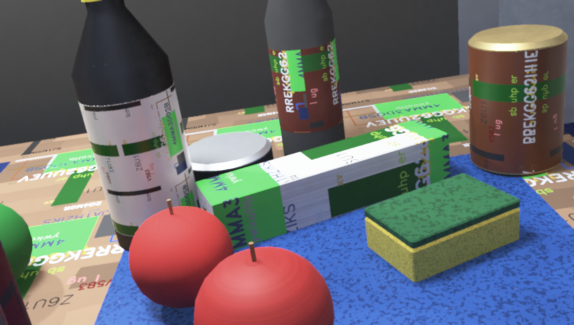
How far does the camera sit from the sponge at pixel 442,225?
The camera is 36.9 cm from the sponge at pixel 442,225.

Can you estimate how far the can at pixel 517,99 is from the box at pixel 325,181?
Best guess: 16.1 cm.

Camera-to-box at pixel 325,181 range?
Its depth is about 44.8 cm.

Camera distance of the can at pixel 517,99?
Around 45.4 cm.

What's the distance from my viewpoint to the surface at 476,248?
The depth is 38.2 cm.

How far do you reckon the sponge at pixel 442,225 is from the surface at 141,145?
About 21.2 cm, straight-line.

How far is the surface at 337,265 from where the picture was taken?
The camera is 40.0 cm from the surface at 337,265.

